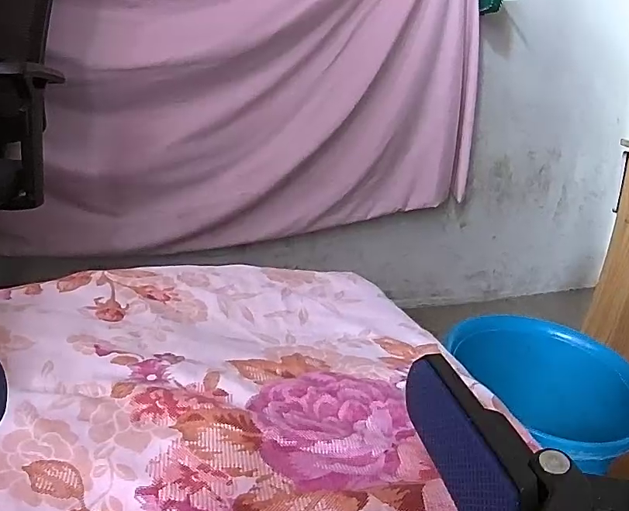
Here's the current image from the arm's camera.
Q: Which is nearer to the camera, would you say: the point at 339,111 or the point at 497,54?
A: In this photo, of the point at 339,111 and the point at 497,54, the one closer to the camera is the point at 339,111.
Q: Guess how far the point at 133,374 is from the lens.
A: The estimated depth of the point at 133,374 from the camera is 281 mm.
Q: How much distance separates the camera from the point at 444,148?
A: The camera's distance to the point at 444,148 comes out to 1380 mm.
